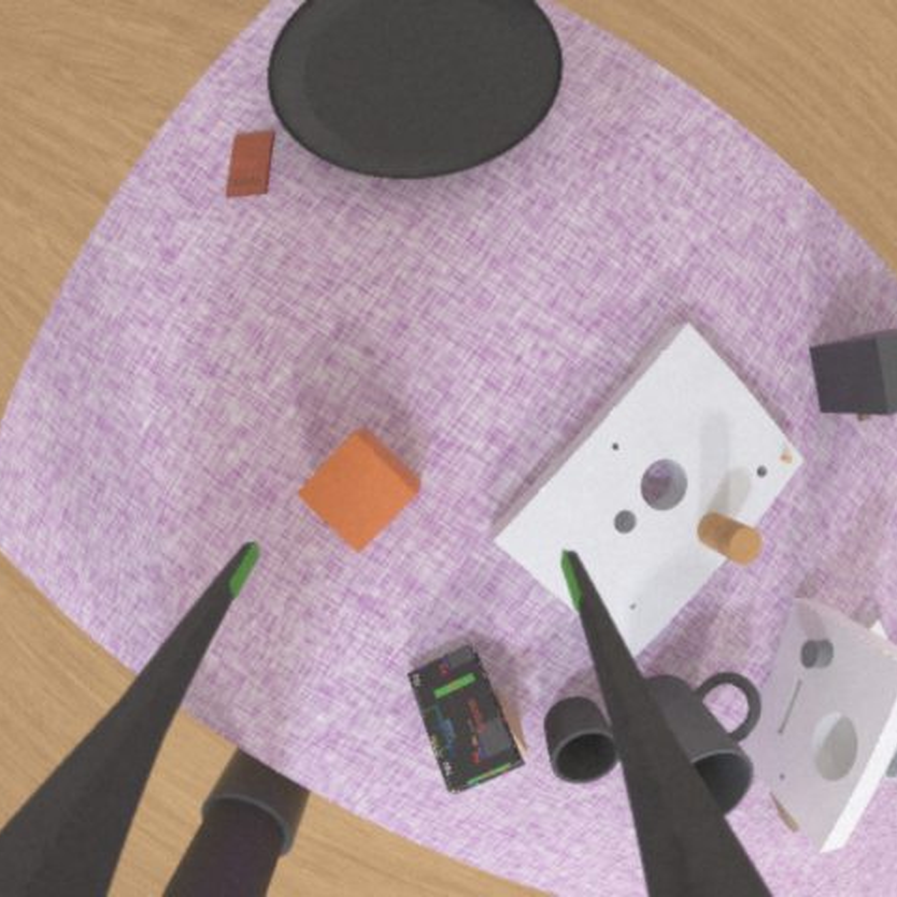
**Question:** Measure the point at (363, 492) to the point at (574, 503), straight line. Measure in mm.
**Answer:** 135 mm.

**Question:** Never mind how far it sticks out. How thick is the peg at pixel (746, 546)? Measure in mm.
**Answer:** 25 mm.

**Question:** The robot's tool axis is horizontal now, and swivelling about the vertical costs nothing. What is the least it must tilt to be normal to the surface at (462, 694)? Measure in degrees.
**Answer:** 40°.

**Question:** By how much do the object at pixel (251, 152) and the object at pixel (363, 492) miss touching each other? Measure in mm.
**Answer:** 190 mm.

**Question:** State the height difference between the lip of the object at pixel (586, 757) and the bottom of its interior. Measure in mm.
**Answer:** 48 mm.

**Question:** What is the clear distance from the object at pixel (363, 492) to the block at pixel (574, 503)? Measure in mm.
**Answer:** 58 mm.

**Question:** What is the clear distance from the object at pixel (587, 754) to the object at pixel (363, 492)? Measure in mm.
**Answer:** 195 mm.

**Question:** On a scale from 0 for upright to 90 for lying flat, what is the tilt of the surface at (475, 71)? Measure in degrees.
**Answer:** 90°.

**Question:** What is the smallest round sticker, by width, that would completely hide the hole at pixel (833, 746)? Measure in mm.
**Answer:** 53 mm.

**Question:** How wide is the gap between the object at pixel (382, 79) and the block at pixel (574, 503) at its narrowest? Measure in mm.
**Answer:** 169 mm.

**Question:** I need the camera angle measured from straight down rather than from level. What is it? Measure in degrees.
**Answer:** 5°.

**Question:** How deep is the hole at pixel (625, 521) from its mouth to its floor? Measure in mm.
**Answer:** 19 mm.

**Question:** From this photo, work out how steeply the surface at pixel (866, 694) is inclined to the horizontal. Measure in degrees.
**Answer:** 90°.

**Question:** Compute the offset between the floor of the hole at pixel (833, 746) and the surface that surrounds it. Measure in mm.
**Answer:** 22 mm.

